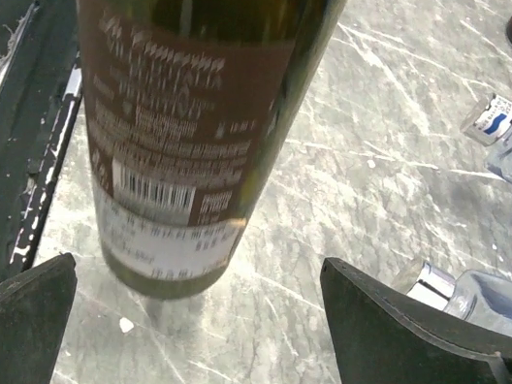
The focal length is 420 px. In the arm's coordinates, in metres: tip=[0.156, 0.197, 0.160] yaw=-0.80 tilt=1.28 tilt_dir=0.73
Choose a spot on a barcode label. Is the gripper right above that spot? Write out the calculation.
Barcode label: pixel (167, 194)
Spot straight below the gripper: (186, 297)
Offset right in the image ≈ -0.012 m
Offset up in the image ≈ 0.020 m
Image right, in the arm's axes = (cos(yaw), sin(yaw)) = (cos(-0.80), sin(-0.80)) = (0.697, -0.717)
Image up, in the arm's axes = (-sin(yaw), cos(yaw)) = (0.717, 0.697)
Move = offset right × image right + offset up × image up = -0.012 × (0.697, -0.717) + 0.020 × (0.717, 0.697) = (0.006, 0.023) m
Target = tip + move = (0.156, 0.197) + (0.006, 0.023) = (0.162, 0.220) m
Length of the move = √(0.006² + 0.023²) = 0.024 m
Lined up (within 0.02 m)? 0.024 ≥ 0.02, so no
